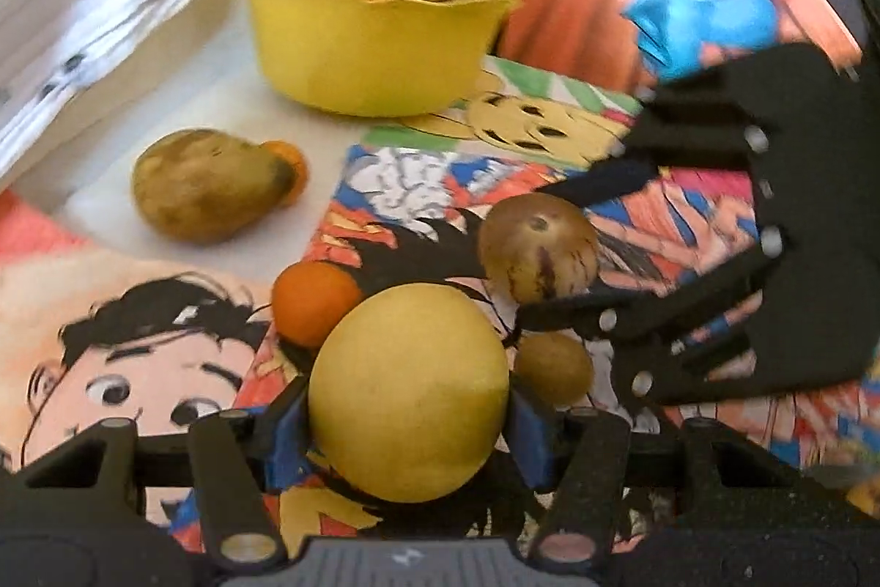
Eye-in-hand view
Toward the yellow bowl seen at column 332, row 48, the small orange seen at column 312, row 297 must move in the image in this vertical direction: up.
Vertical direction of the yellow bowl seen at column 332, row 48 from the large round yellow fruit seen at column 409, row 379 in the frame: up
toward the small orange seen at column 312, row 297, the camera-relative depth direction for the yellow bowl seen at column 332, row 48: closer
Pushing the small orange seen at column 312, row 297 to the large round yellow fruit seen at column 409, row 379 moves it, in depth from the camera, closer
